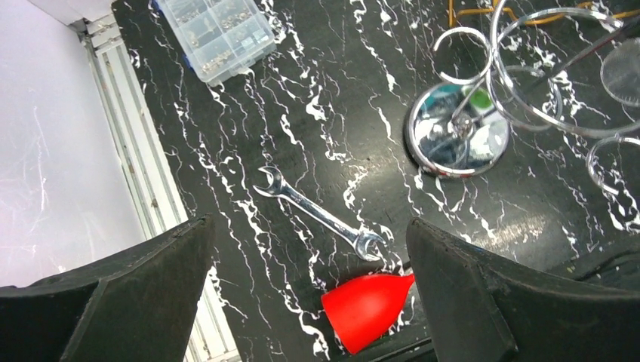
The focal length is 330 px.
* **lateral correction for the steel wrench:** Right.
* **TCP advance needed to reach the steel wrench:** 16.7 centimeters.
